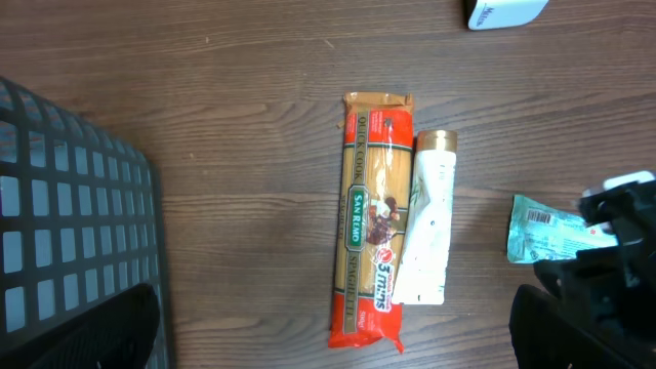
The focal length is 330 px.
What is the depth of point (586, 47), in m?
0.44
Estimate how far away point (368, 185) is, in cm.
40.4
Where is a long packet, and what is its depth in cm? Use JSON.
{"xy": [374, 199], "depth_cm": 40.2}
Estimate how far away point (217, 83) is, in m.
0.46
